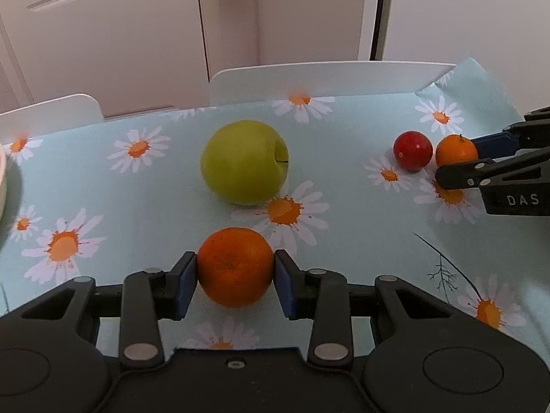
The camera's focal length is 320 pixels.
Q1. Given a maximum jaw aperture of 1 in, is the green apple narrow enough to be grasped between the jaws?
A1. Nope.

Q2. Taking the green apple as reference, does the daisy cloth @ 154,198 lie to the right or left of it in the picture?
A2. Left.

